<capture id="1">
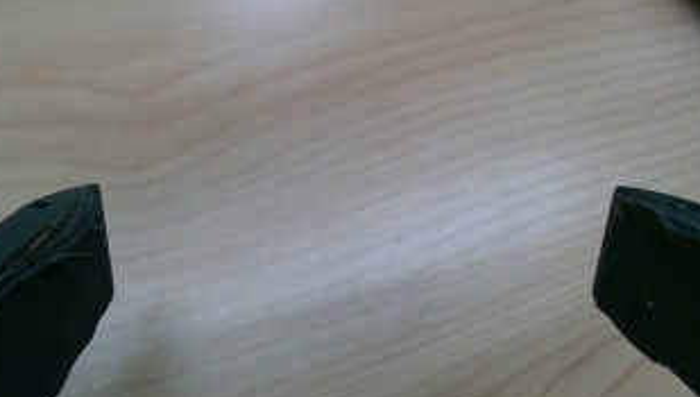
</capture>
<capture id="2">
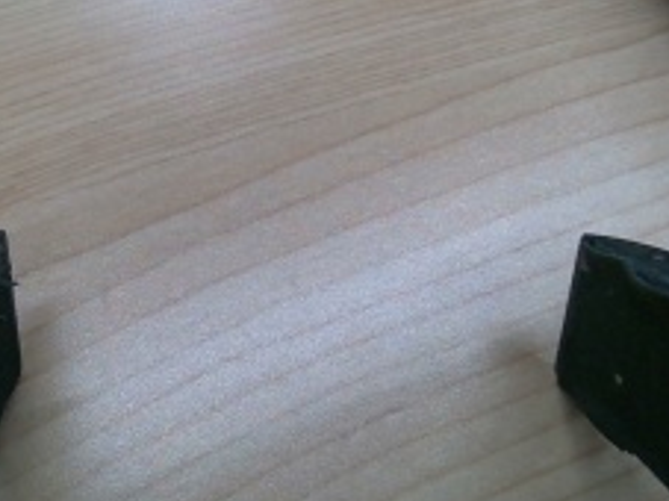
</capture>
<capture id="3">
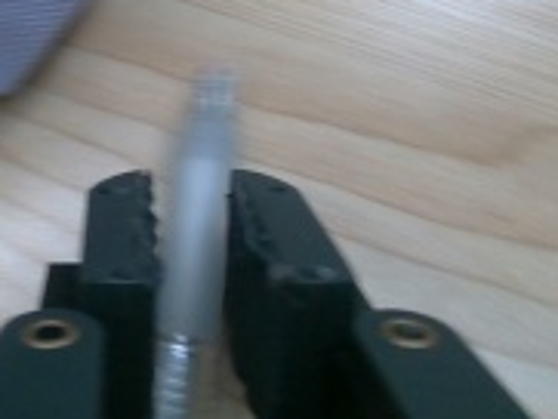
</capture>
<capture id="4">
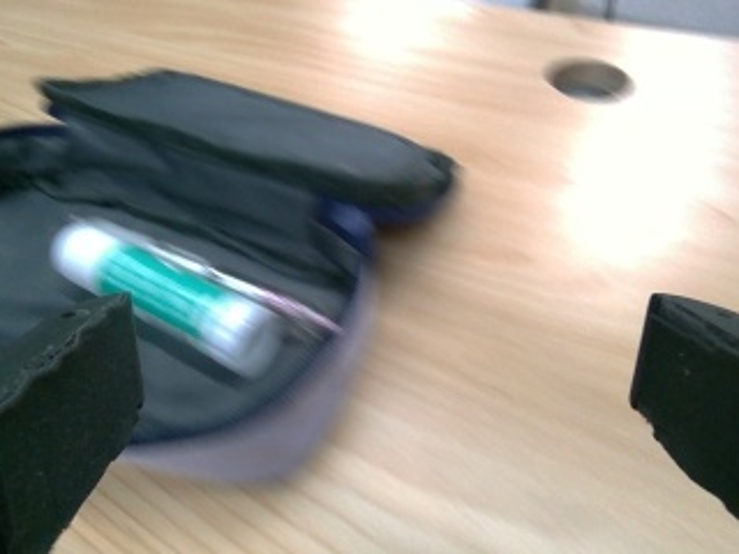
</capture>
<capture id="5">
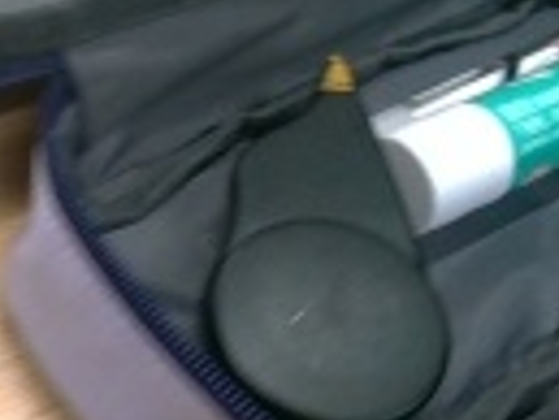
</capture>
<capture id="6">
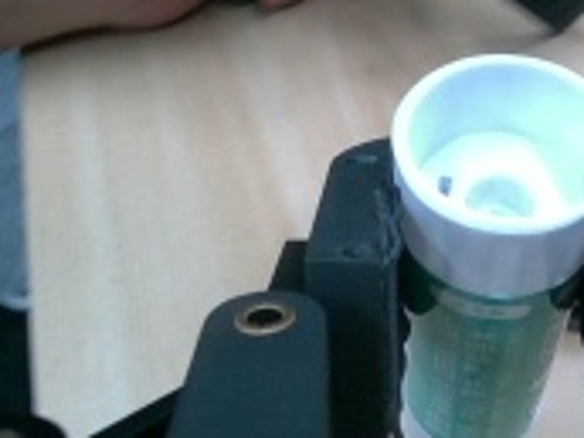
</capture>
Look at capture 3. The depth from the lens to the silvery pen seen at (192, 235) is 3.7 inches.
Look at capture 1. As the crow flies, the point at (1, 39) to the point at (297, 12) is 3.7 inches.
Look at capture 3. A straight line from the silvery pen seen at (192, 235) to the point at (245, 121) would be 1.6 inches long.
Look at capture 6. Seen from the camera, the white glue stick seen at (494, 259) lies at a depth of 3.0 inches.
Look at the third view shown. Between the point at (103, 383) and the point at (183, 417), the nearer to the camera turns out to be the point at (103, 383).
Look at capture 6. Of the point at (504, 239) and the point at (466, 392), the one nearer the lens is the point at (504, 239).
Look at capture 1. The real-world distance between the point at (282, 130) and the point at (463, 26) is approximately 3.1 inches.
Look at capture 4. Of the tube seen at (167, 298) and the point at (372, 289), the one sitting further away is the point at (372, 289).
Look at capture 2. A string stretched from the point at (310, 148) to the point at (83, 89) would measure 1.8 inches.
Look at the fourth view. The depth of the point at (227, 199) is 8.6 inches.
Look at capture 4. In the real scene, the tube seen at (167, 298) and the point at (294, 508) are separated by 3.4 inches, point to point.
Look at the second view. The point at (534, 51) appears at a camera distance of 5.4 inches.
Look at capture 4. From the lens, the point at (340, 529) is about 6.3 inches away.
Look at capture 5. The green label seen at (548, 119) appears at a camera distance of 9.6 inches.
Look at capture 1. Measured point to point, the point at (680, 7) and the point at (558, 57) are 2.5 inches apart.
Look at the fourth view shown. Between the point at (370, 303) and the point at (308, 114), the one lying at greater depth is the point at (308, 114).
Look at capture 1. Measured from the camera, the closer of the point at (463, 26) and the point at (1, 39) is the point at (1, 39).
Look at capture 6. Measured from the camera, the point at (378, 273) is 2.9 inches away.
